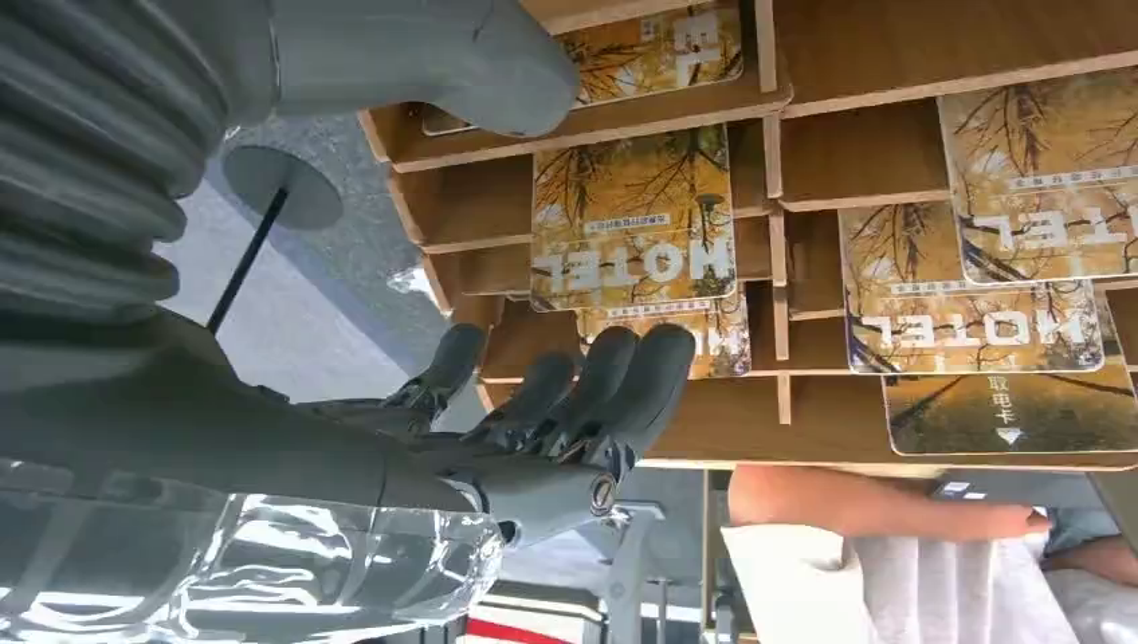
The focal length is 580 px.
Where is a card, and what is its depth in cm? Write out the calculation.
Pixel: (634, 228)
Opposite edges: (533, 229), (731, 210)
Apparent span = sqrt((731 - 533)**2 + (229 - 210)**2) = 199 px
Physical span ~ 5.2 cm
Depth = focal length * physical span / apparent span = 580 * 5.2 / 199 = 15.2 cm
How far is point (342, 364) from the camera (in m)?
2.246
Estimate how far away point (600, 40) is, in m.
0.149
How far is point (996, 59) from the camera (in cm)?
11.8
